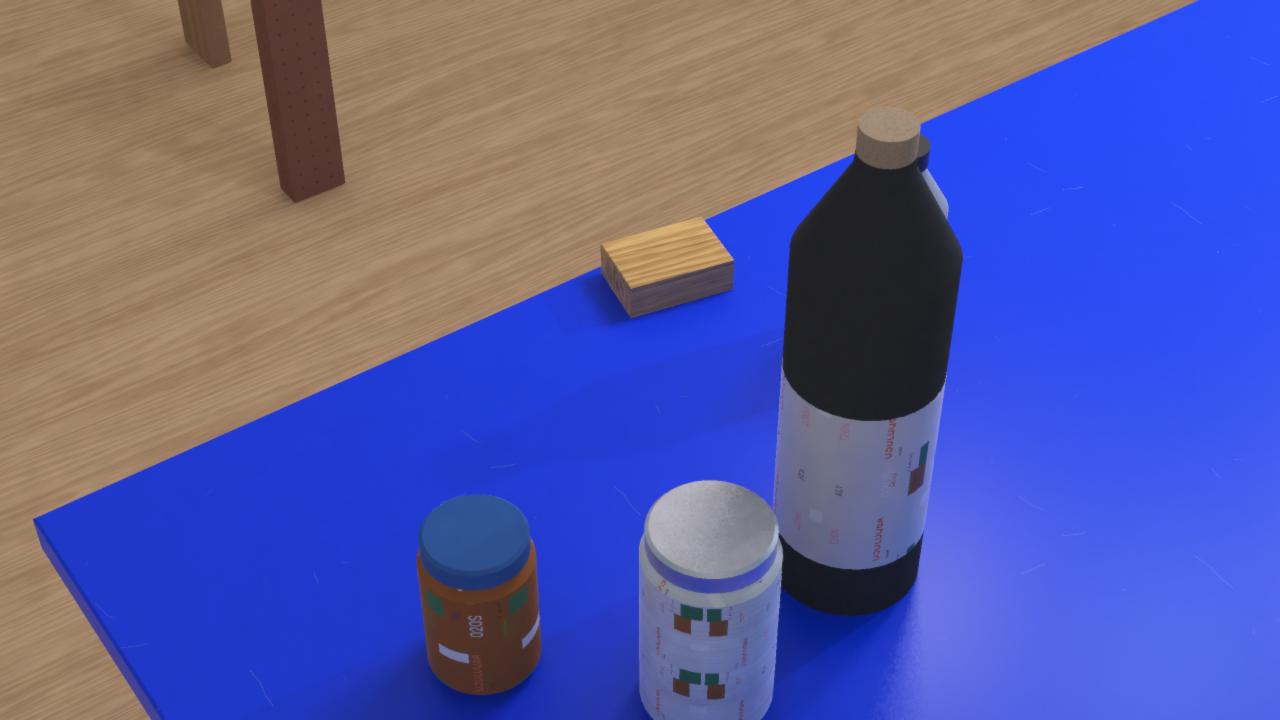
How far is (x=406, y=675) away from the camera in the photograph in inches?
41.29

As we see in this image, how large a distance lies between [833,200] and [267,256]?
5.111 feet

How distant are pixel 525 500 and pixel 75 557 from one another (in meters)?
0.269

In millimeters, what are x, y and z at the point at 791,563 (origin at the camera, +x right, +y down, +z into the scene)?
(87, 116, 1075)

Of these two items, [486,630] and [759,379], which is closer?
[486,630]

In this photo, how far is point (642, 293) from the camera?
1265 millimetres

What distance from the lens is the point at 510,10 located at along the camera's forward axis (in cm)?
281.6

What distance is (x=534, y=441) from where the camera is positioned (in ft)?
3.895

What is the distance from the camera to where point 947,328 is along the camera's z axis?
961mm

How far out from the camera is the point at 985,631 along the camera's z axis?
1.071m

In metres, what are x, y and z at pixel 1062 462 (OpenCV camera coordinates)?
(0.264, 0.064, 1.172)

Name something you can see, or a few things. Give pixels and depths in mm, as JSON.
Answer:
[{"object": "jar", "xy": [479, 594], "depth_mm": 980}, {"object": "block", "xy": [667, 267], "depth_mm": 1274}]

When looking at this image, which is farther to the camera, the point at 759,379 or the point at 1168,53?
the point at 1168,53

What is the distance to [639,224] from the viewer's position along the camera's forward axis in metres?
2.427

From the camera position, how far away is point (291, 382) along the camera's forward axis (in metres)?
2.205

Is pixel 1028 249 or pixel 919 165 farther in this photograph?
pixel 1028 249

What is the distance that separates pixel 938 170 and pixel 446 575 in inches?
23.31

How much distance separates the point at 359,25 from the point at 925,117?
847 mm
